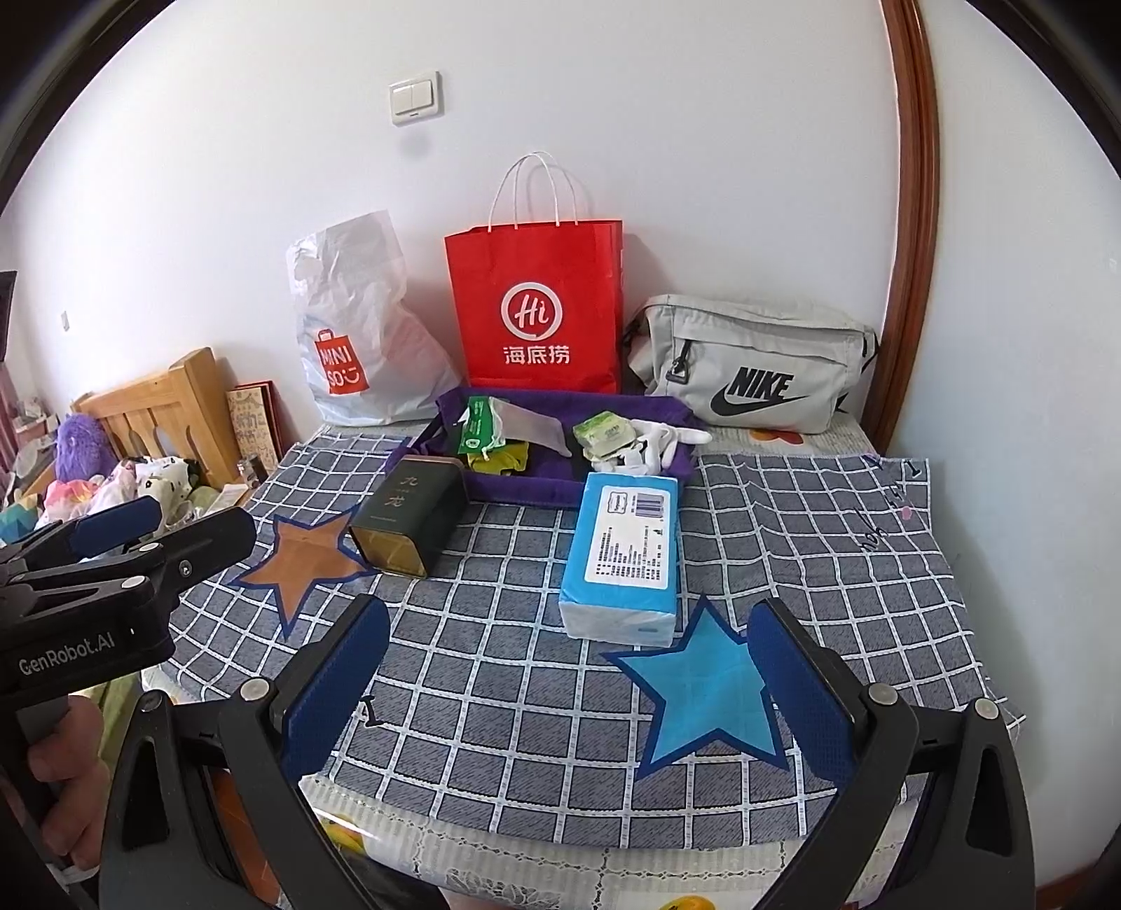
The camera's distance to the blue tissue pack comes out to 329 mm.
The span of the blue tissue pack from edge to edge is 89 mm.
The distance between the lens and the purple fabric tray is 459 mm.
